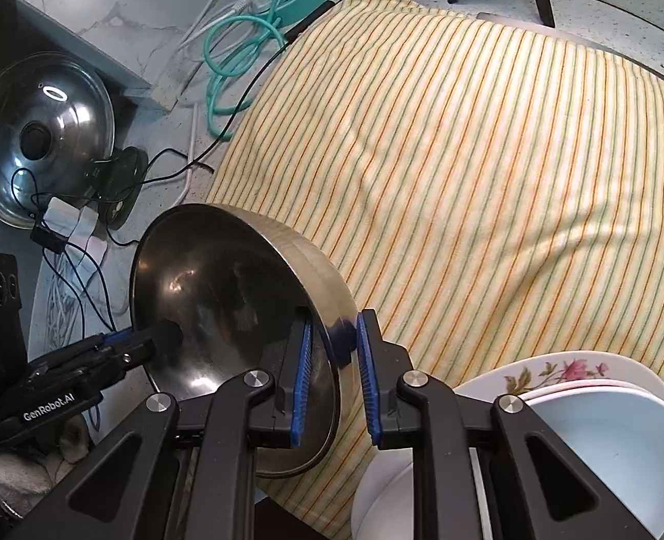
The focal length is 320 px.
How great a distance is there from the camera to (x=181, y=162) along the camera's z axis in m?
0.345

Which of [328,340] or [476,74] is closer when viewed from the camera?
[328,340]

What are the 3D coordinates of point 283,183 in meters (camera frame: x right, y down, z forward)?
(-0.036, -0.064, 0.230)

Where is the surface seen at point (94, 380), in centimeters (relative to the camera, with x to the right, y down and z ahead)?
(-11.3, 5.6, 11.6)

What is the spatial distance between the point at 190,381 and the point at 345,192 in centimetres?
15.3

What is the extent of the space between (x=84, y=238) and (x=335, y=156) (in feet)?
1.341

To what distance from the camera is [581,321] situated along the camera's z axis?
133 millimetres

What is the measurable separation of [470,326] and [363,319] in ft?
0.254

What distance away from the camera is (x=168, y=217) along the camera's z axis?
0.148 m

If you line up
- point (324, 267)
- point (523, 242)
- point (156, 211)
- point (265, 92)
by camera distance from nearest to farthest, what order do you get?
point (324, 267)
point (523, 242)
point (265, 92)
point (156, 211)

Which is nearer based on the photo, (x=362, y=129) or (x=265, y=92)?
(x=362, y=129)

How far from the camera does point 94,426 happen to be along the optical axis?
1.194 feet

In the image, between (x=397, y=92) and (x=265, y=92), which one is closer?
(x=397, y=92)

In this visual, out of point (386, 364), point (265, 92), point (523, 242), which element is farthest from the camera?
point (265, 92)

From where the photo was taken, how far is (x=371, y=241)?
19.4cm

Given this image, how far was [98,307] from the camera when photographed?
38.3 cm

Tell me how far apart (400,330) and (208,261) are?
0.113 m

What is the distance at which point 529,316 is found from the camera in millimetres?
148

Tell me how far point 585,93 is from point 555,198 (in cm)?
9.1

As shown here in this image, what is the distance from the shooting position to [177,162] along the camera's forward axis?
34.9 centimetres

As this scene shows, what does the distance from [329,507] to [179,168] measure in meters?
0.379

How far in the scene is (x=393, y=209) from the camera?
7.45 inches

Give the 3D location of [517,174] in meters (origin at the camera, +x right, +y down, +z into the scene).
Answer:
(0.108, -0.053, 0.158)
